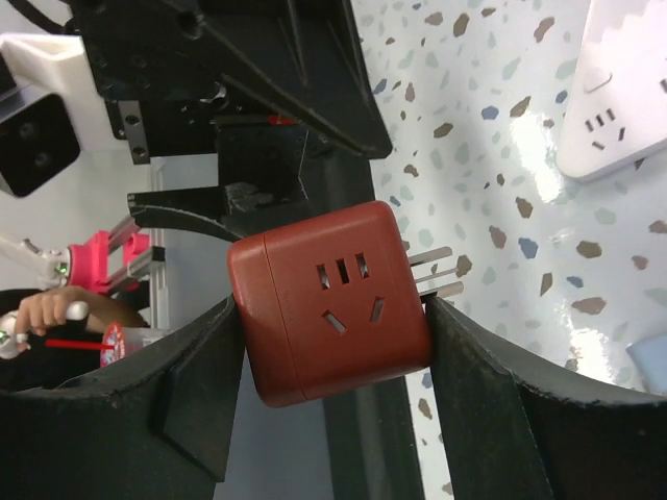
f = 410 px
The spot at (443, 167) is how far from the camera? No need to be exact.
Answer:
376mm.
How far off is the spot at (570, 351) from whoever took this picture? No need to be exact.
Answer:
290mm.
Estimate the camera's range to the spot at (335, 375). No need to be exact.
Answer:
125mm.
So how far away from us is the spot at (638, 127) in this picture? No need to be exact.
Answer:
245mm.
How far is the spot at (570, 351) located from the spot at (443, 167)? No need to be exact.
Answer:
186mm.
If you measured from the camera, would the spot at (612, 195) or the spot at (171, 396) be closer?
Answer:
The spot at (171, 396).
